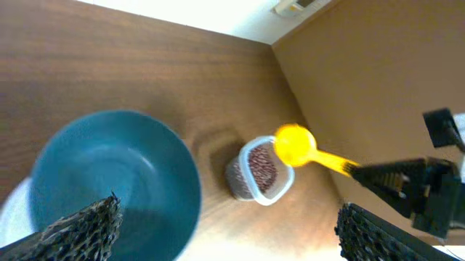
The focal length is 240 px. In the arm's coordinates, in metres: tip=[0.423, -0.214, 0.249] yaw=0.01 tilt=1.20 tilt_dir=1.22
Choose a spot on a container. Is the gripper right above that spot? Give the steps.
Container: pixel (285, 186)
Where the gripper would land: (69, 260)
Offset right in the picture: about 0.338 m
Offset up in the picture: about 0.159 m
Picture right, in the arm's axes = (cos(yaw), sin(yaw)) = (cos(0.01), sin(0.01)) = (1.000, 0.010)
Picture up, in the arm's axes = (-sin(yaw), cos(yaw)) = (-0.010, 1.000)
Move = offset right * picture right + offset up * picture up = 0.338 * (1.000, 0.010) + 0.159 * (-0.010, 1.000) = (0.336, 0.162) m
Goal = tip + move = (0.423, -0.214) + (0.336, 0.162) = (0.759, -0.052) m
Length of the move = sqrt(0.336^2 + 0.162^2) = 0.373 m
Lined up (within 0.02 m)? 0.373 >= 0.02, so no
